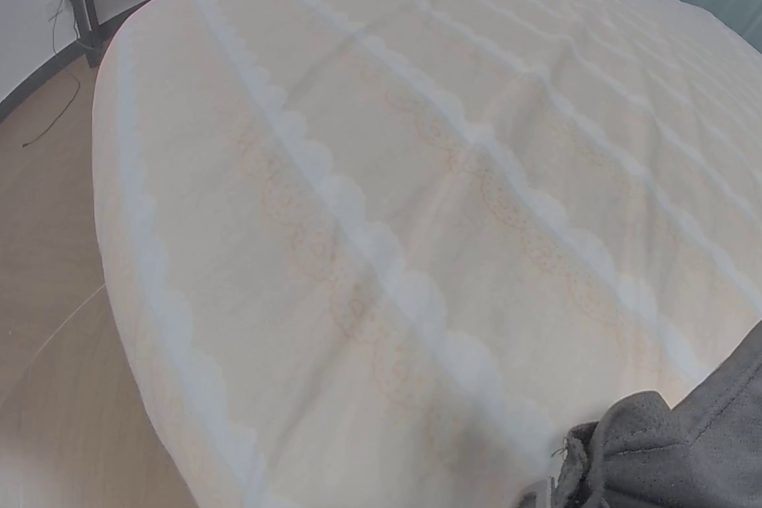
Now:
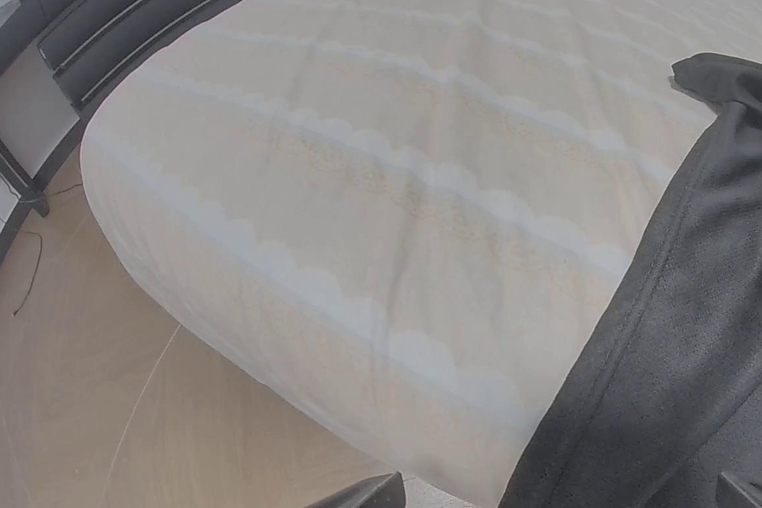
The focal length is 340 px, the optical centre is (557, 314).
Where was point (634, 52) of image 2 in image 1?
[704, 178]
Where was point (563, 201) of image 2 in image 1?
[550, 378]
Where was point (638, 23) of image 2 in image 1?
[718, 141]
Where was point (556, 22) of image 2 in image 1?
[632, 110]
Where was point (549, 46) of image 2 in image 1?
[613, 138]
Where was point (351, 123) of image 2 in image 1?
[334, 160]
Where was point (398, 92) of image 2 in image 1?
[409, 138]
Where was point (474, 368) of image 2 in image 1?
out of view
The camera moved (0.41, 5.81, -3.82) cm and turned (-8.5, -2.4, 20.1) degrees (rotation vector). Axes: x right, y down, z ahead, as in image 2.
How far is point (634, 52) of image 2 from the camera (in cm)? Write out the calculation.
Match in image 1: (704, 178)
Lens distortion: too large to triangulate
Depth ~ 23.8 cm
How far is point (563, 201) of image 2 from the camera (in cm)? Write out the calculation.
Match in image 1: (550, 378)
Lens distortion: small
With the camera's turn undone = (550, 378) rotated by (8.5, 2.4, -20.1) degrees = (577, 324)
Disparity in y = 324 - 201 = 123 px
Pixels from centre = 324 - 314 = 10 px
Depth = (focal length * move down - pixels from centre * move ahead) / disparity = (340 * 5.81 - 10 * (-3.82)) / 123 = (1975.4 - (-38.2)) / 123 = 2013.6 / 123 = 16.4 cm
